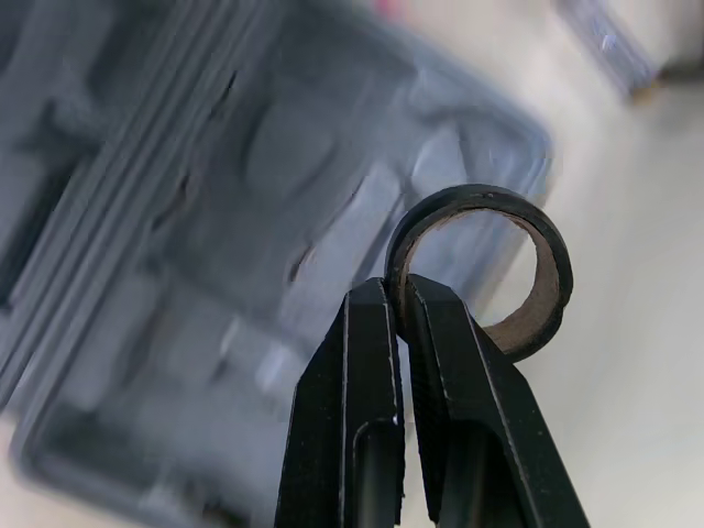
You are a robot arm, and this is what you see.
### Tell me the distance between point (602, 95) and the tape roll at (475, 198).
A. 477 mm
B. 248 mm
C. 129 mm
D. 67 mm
C.

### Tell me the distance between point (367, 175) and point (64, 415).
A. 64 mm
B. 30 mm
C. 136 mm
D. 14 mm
C.

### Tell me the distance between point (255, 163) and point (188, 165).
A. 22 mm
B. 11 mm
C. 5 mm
A.

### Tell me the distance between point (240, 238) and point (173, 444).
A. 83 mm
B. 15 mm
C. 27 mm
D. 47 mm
A.

